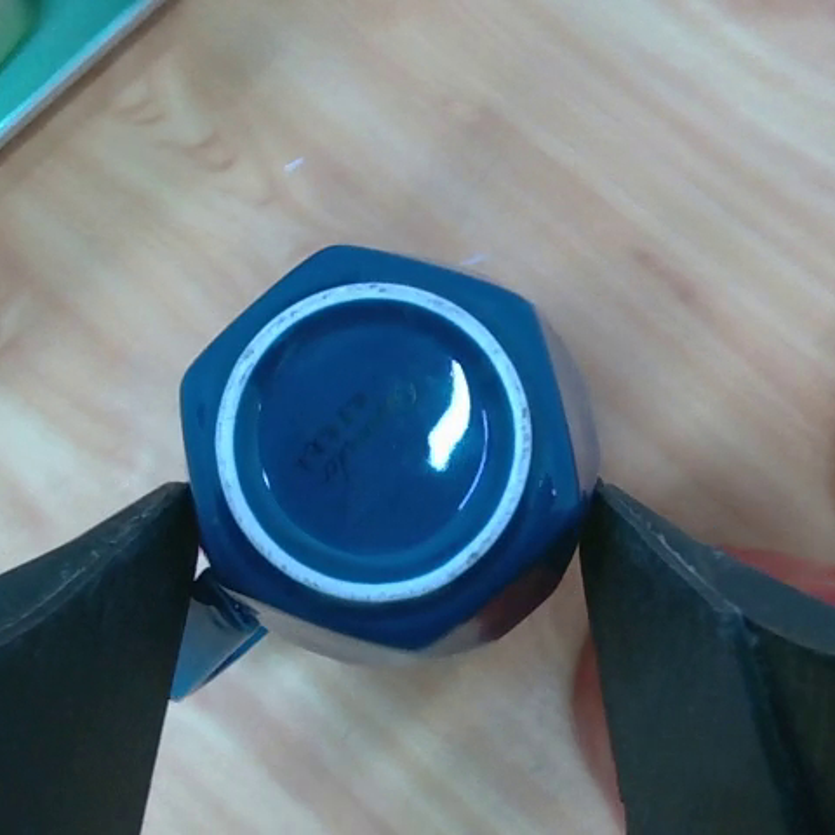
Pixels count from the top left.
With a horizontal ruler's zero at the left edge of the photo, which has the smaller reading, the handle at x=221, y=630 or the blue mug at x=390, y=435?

the handle

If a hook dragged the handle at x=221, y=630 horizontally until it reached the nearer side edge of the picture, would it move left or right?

left

